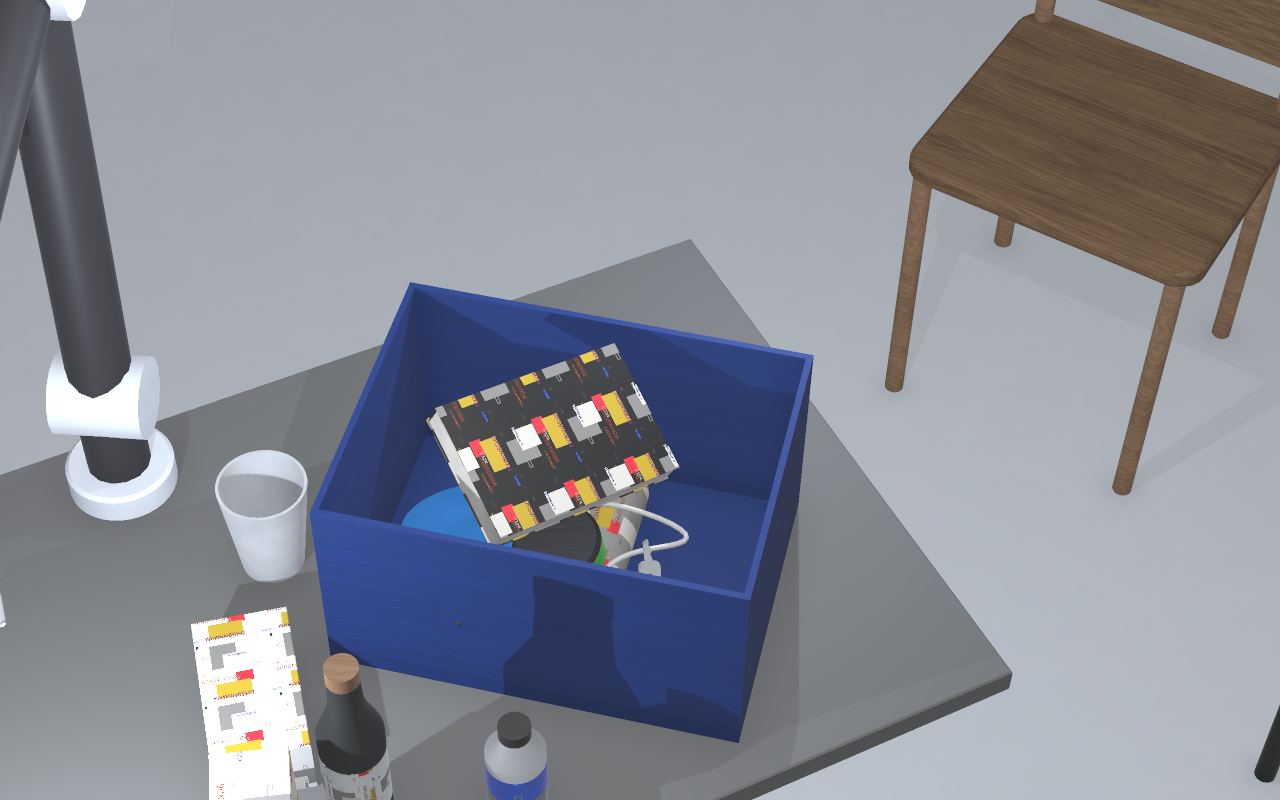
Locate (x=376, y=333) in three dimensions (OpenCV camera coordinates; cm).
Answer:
(-41.2, -10.4, 356.2)

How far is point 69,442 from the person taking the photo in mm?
3403

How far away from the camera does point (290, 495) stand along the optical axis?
2243 mm

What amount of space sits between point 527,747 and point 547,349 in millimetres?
427

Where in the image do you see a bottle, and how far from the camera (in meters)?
(351,737), 1.940 meters

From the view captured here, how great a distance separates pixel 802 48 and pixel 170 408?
1.326 meters

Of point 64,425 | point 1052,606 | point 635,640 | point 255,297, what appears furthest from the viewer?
point 255,297

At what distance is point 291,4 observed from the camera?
411.1 centimetres

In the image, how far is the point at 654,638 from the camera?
2.042 m

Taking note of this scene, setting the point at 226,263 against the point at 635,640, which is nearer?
the point at 635,640

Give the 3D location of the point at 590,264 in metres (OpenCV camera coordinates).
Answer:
(-0.080, -0.218, 3.672)

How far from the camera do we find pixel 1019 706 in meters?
3.106

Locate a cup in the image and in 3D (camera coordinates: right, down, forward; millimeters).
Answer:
(261, 497), at (-374, 96, 2251)

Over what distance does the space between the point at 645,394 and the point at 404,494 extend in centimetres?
27.5

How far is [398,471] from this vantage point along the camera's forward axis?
2.290 metres

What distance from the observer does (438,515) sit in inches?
89.07

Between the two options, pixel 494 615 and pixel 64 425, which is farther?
pixel 64 425

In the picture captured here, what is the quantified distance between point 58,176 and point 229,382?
1.487 meters

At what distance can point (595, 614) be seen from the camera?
203.7 centimetres
